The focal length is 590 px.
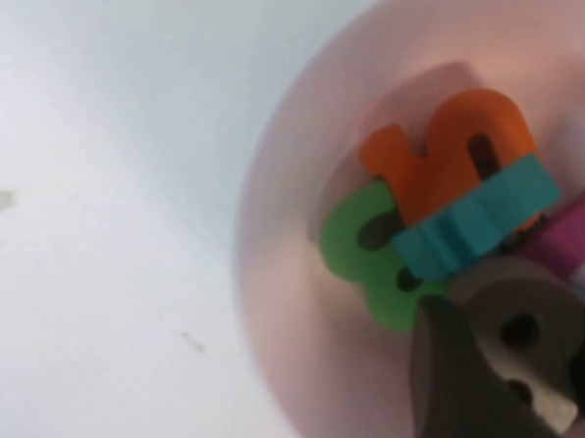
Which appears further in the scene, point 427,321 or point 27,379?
point 27,379

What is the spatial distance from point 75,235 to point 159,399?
0.210 ft

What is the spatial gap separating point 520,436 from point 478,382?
0.014 meters

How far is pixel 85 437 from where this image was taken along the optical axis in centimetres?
21.0

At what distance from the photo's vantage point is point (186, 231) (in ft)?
0.653

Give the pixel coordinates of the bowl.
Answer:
(290, 277)

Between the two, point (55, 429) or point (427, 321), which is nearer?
point (427, 321)

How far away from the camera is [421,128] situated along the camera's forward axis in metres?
0.174

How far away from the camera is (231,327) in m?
0.198

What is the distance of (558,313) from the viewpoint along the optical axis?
4.51 inches

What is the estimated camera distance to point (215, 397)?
0.199m

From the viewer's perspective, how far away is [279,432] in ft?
0.638

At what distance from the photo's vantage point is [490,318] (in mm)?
118

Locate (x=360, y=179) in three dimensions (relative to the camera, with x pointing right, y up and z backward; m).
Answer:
(0.020, 0.012, -0.178)

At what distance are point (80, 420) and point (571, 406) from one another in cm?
16.4

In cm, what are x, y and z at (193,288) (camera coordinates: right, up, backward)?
(-3.3, -2.4, -20.0)

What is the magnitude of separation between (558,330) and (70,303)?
6.32 inches
